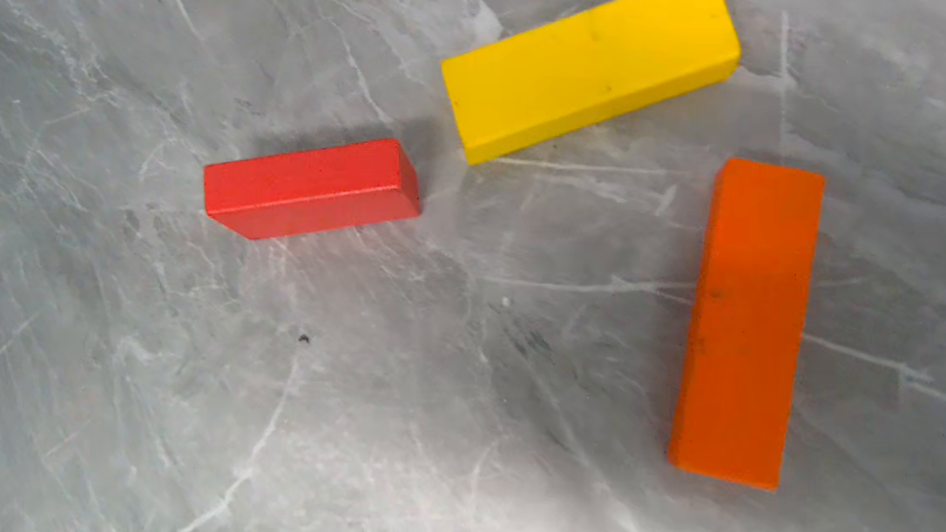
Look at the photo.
**Would a ruler show the orange-red block at <766, 202> as wider than 1.6cm? (Y/N)**
Y.

**What's your best estimate of how long the long yellow block at <650, 46> is in centimeters? No need to be exact.**
Roughly 9cm.

**Please, the length of the orange-red block at <766, 202> in centimeters? No need to be exact.**
Roughly 9cm.

**How far into the scene is the orange-red block at <766, 202>, counting from the camera in centimeters? No need to be exact.**
Roughly 18cm.

**Distance of the long yellow block at <650, 46> from the lens in centimeters? No need to be exact.**
Roughly 18cm.

